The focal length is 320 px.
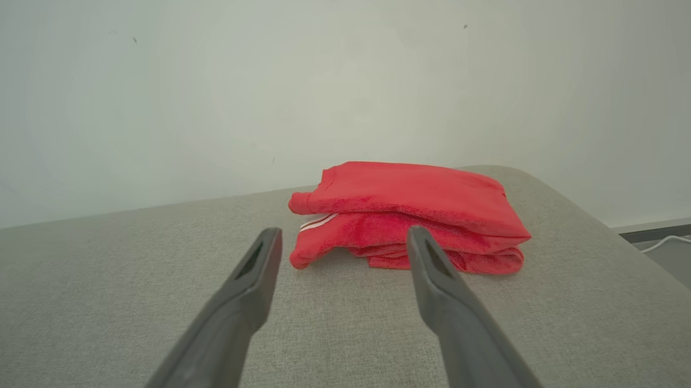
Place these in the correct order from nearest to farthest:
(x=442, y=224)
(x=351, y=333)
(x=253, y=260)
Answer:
(x=253, y=260) < (x=351, y=333) < (x=442, y=224)

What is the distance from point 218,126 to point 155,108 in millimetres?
113

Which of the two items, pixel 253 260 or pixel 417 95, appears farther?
pixel 417 95

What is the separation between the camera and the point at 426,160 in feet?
2.113

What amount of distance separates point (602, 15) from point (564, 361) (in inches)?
24.55

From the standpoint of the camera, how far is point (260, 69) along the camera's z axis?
1.826 feet

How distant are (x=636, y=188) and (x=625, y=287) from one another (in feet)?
2.031

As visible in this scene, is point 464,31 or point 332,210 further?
point 464,31

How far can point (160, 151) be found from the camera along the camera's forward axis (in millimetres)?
614

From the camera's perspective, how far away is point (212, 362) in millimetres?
65

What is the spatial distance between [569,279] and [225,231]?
36.4cm

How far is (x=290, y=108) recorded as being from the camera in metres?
0.588

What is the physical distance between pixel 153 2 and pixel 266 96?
22.1 centimetres

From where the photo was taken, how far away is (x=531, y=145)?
0.640m

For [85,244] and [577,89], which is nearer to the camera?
[85,244]

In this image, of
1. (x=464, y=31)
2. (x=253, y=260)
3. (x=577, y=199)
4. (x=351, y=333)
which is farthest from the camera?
(x=577, y=199)

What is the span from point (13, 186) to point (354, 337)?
0.800m

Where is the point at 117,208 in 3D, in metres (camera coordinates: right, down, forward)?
(-0.476, 0.030, 0.666)

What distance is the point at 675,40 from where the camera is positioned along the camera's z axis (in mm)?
557

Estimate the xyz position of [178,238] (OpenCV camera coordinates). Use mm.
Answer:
(-197, 53, 377)

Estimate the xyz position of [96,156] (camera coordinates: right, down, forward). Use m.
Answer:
(-0.480, -0.072, 0.612)

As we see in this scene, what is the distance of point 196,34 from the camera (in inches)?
20.81

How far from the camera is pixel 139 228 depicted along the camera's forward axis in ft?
1.365
